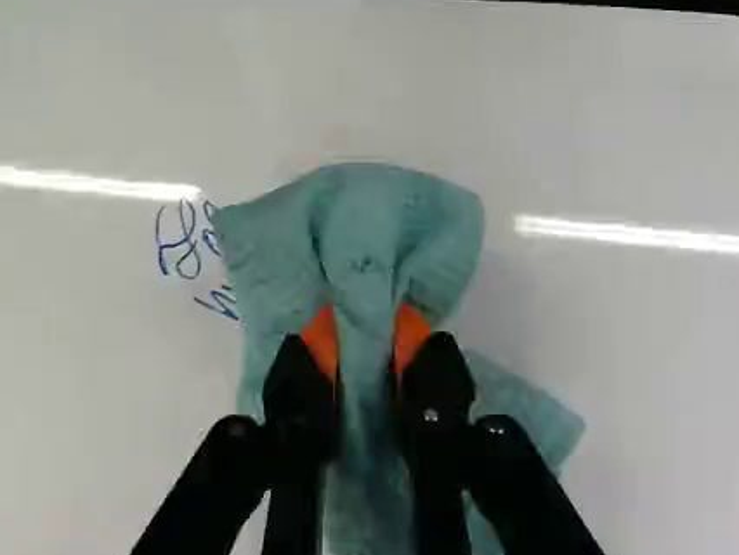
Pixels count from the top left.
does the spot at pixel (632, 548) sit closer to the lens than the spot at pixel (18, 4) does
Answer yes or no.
Yes.
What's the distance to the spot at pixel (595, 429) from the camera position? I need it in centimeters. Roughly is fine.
Its depth is about 27 centimeters.
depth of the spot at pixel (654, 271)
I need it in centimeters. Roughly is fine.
Roughly 29 centimeters.
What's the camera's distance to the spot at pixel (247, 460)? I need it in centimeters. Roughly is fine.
About 12 centimeters from the camera.
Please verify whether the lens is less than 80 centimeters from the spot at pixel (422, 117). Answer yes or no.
Yes.
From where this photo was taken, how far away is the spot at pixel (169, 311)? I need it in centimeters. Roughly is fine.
Depth: 28 centimeters.
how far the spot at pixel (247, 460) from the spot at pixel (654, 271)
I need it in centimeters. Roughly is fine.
Around 29 centimeters.
